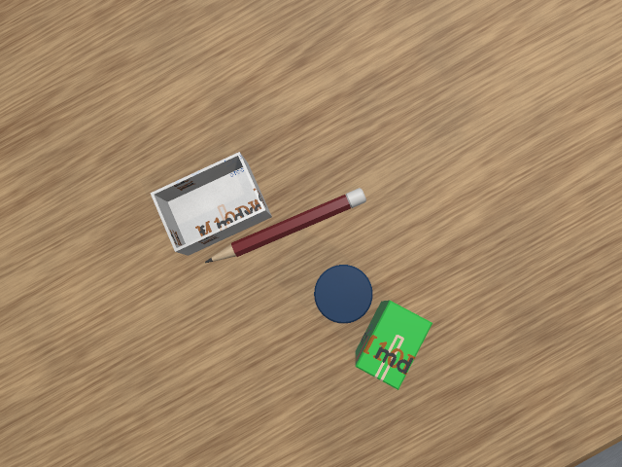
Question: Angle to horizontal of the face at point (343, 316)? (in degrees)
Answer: 2

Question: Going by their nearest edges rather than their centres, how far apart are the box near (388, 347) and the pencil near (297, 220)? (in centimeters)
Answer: 7

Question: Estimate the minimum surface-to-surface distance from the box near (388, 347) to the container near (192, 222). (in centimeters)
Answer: 10

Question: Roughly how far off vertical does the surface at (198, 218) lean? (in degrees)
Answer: 90

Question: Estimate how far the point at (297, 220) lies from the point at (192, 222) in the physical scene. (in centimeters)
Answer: 8

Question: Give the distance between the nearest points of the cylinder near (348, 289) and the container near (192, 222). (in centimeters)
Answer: 5

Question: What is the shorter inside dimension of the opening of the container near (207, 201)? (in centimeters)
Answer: 4

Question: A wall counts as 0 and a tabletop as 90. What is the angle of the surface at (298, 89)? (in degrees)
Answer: 90

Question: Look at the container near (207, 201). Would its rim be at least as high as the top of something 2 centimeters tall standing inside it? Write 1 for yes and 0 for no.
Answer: 1

